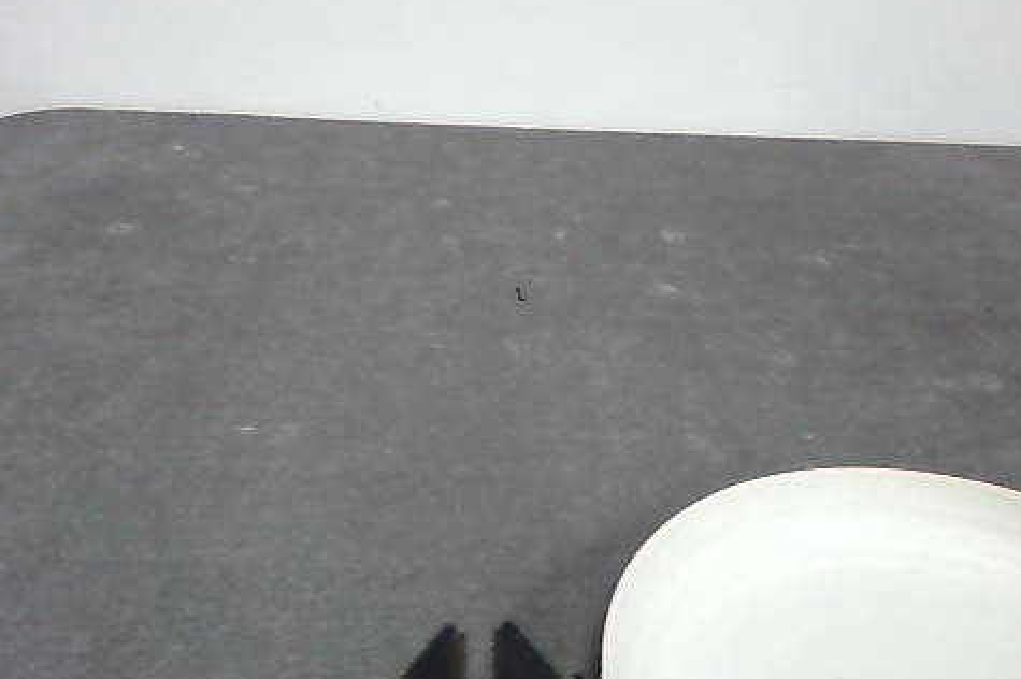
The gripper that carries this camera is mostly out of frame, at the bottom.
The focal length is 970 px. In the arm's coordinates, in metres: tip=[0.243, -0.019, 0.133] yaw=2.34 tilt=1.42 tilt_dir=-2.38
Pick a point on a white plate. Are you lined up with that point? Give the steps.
White plate: at (878, 667)
Going straight down, the gripper lands: below the picture
Error right in the picture: about 0.121 m
Error up in the picture: about 0.124 m
Picture right, in the arm's axes = (cos(yaw), sin(yaw)) = (cos(2.34), sin(2.34)) = (-0.696, 0.718)
Picture up, in the arm's axes = (-sin(yaw), cos(yaw)) = (-0.718, -0.696)
Move = error right * picture right + error up * picture up = 0.121 * (-0.696, 0.718) + 0.124 * (-0.718, -0.696) = (-0.173, 0.001) m
Target = tip + move = (0.243, -0.019) + (-0.173, 0.001) = (0.070, -0.018) m
Distance to move = sqrt((-0.173)^2 + 0.001^2) = 0.173 m
Lined up (within 0.02 m)? 0.173 >= 0.02, so no
